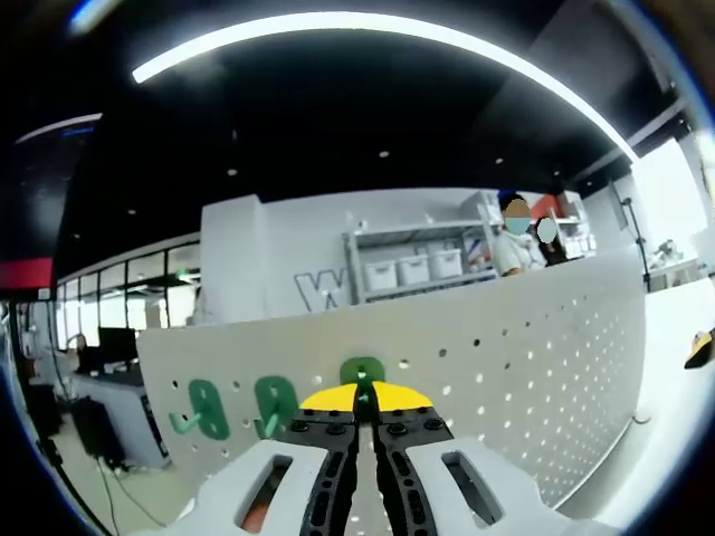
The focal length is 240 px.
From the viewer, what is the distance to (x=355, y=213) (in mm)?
2784

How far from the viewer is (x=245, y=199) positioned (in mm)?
2446

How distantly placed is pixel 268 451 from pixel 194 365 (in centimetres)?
10.3

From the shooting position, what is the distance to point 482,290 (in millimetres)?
144

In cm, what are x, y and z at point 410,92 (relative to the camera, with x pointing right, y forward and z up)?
(42.4, 155.8, 154.2)

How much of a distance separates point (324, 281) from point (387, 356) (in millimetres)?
2504

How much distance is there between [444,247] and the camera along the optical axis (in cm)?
285.0

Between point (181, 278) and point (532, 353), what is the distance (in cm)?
388.1

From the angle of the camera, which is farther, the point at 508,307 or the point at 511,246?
the point at 511,246

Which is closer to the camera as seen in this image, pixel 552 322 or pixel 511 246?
pixel 552 322

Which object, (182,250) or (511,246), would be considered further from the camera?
(182,250)

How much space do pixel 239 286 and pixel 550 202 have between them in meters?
5.195

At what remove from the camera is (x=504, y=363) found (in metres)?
0.137

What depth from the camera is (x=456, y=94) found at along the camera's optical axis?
5.150 ft

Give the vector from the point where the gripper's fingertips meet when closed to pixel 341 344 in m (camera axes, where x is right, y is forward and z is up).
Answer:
(-0.008, 0.005, 0.010)

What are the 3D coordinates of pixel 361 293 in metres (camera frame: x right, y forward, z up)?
(0.005, 1.997, -0.168)

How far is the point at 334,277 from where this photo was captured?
2.621 metres

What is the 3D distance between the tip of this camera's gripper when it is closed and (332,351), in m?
0.015

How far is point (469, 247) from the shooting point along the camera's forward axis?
9.333 ft

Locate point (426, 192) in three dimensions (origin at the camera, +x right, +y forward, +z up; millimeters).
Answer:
(870, 2949, 1071)

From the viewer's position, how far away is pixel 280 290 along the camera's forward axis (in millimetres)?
2516

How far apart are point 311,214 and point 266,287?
997 mm

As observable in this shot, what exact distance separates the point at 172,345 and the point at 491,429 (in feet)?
0.760

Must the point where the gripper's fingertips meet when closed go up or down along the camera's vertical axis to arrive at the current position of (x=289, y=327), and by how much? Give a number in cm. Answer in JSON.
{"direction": "up", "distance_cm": 2.0}

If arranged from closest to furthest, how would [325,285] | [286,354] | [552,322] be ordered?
[286,354]
[552,322]
[325,285]

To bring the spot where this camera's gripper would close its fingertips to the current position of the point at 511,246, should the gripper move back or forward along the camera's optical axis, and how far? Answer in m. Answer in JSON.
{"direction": "forward", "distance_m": 1.137}

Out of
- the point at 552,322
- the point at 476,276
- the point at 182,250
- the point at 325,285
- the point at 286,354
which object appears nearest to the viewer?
the point at 286,354
